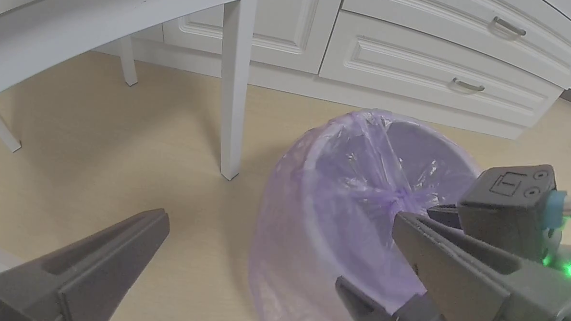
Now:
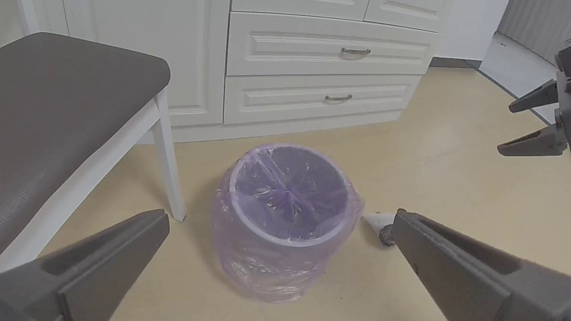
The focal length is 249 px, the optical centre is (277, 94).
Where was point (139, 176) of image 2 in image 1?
[194, 109]
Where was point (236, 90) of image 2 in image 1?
[347, 34]
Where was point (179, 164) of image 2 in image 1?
[250, 110]
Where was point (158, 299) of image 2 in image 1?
[160, 270]
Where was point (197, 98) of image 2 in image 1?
[295, 31]
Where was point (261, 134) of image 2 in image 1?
[360, 104]
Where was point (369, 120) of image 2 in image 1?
[487, 129]
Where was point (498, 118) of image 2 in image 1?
out of view
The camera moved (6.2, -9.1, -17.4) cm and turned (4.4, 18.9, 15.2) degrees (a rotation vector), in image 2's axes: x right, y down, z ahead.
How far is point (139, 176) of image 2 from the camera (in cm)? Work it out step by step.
Match in image 1: (194, 109)
Lens distortion: too large to triangulate
Depth by eye ≈ 65.8 cm
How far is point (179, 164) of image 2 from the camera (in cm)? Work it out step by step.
Match in image 1: (250, 110)
Lens distortion: too large to triangulate
Depth by eye ≈ 72.6 cm
